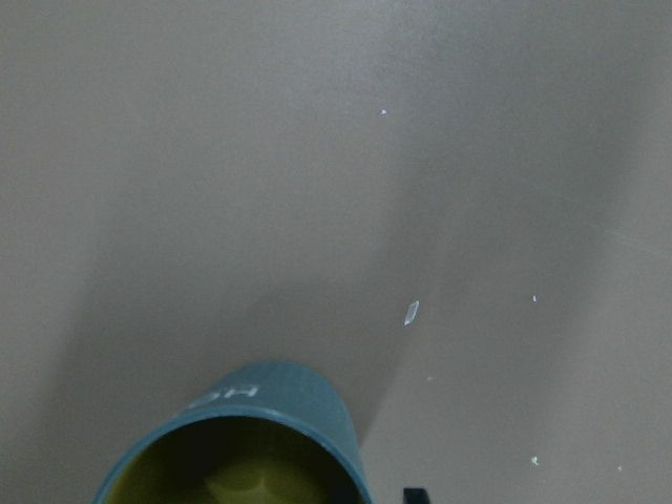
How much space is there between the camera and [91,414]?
0.233 meters

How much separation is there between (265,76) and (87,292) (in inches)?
5.40

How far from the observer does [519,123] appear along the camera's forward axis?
0.808 ft

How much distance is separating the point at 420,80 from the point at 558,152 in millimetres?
79

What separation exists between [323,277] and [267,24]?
0.130 metres

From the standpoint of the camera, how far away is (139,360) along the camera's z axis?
9.24 inches

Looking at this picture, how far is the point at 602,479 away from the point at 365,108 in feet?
0.718

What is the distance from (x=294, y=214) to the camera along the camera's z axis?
9.46 inches

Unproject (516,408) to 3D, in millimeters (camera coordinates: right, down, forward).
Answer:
(88, 78, 240)

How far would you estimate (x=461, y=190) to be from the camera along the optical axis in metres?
0.244

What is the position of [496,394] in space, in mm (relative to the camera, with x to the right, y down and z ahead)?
(79, 71, 240)

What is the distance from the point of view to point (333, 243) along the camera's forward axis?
240 millimetres

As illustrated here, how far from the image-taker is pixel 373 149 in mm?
243

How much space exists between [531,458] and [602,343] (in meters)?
0.067

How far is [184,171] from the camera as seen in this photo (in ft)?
0.785

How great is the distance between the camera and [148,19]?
242 mm

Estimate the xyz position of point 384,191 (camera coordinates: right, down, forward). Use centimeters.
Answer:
(2.4, -2.9, 24.2)

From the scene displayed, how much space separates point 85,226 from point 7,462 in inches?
4.66
